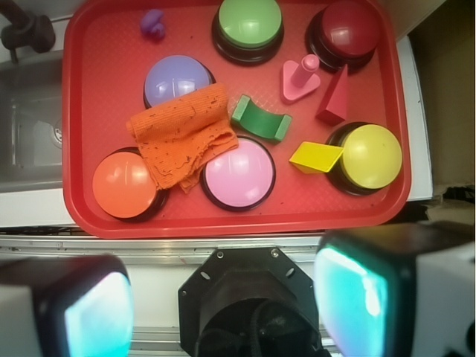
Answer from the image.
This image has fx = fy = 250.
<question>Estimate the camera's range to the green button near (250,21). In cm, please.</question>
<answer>26.3 cm</answer>
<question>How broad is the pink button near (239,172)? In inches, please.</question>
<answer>3.1 in</answer>
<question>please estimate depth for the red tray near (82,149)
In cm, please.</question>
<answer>28.9 cm</answer>
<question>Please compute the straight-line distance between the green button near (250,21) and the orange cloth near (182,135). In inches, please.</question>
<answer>5.8 in</answer>
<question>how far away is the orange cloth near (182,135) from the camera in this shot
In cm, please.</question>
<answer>26.2 cm</answer>
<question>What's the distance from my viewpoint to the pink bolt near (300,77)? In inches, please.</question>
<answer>10.3 in</answer>
